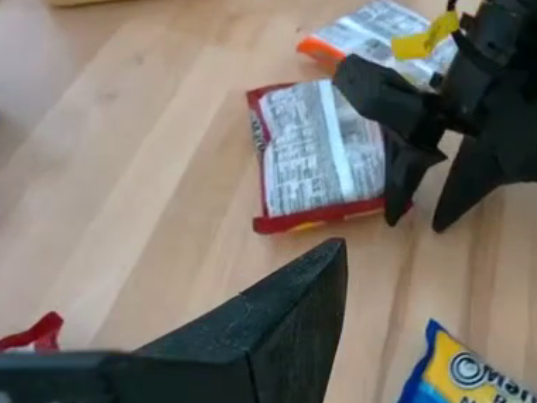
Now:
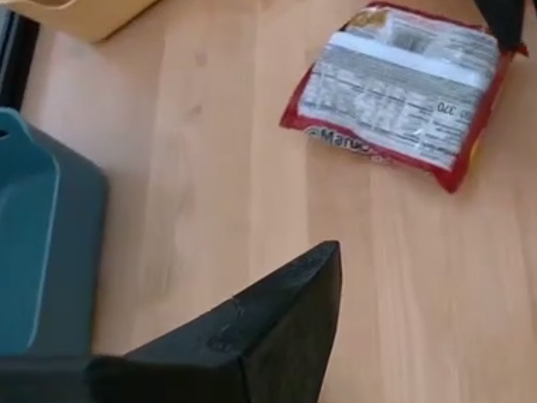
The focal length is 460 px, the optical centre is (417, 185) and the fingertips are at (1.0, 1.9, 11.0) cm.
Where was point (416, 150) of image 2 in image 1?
[272, 188]
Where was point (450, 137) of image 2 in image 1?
[294, 202]
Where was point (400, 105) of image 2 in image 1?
[301, 155]
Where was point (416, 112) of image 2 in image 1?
[302, 168]
